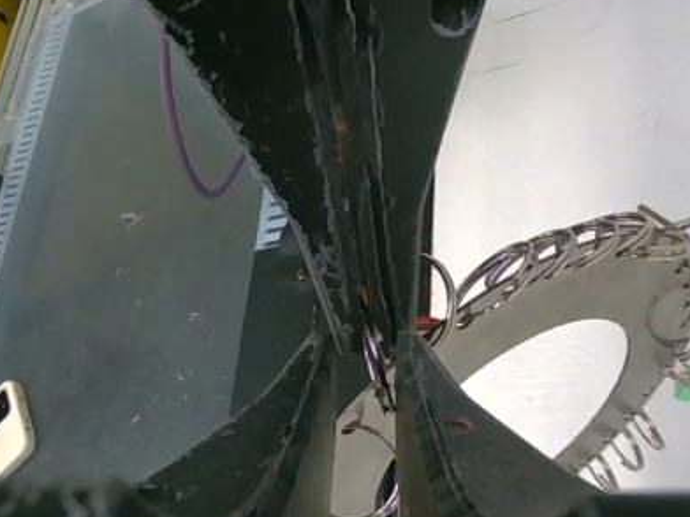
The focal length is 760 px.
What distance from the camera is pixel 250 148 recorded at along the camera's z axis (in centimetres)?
11.4

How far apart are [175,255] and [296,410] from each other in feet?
1.791

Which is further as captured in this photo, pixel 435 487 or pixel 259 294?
pixel 259 294

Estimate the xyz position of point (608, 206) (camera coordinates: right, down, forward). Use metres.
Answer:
(0.155, -0.031, 0.440)

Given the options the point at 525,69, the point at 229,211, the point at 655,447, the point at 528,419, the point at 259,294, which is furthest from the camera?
the point at 229,211

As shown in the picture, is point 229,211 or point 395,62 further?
point 229,211

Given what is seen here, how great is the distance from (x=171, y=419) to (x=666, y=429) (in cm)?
34.8

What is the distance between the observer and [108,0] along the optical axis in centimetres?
85.6

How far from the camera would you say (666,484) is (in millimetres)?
367

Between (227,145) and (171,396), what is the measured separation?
0.707 ft

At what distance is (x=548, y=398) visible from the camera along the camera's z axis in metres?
0.413

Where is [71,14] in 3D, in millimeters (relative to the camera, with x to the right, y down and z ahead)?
(-318, -284, 891)

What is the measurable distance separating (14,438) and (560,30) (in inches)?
21.00

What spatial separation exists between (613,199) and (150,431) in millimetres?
369

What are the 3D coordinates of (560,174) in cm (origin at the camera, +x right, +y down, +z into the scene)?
(13.3, -5.2, 46.5)

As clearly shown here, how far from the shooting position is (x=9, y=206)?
2.634 ft

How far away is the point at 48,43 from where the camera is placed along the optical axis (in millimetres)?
893

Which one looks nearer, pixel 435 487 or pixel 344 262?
pixel 435 487

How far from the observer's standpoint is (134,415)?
1.928ft

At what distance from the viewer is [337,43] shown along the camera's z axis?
0.105m

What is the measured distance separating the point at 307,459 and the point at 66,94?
0.819 m

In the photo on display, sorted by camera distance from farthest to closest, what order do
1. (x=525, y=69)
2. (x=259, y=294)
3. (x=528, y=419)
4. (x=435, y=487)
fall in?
1. (x=259, y=294)
2. (x=525, y=69)
3. (x=528, y=419)
4. (x=435, y=487)

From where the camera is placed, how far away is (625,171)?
0.443 m
